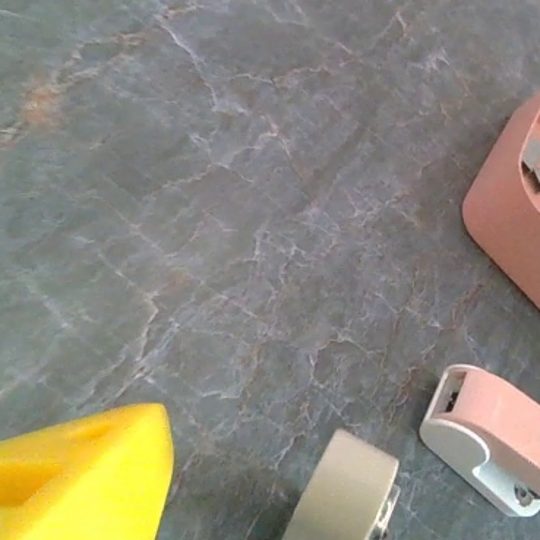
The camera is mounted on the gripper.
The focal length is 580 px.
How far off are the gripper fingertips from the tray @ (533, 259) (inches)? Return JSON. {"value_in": 7.3}
